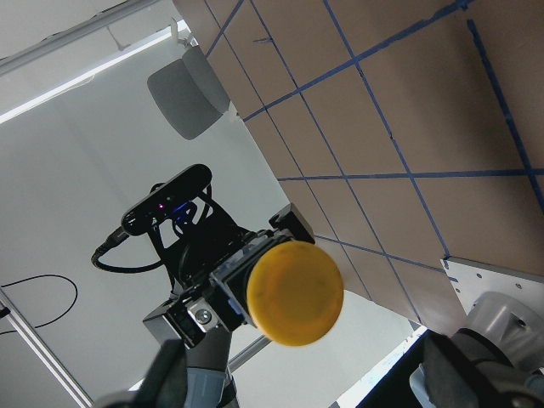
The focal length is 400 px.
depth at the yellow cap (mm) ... 157
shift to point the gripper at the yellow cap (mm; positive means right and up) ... (-3, 25)
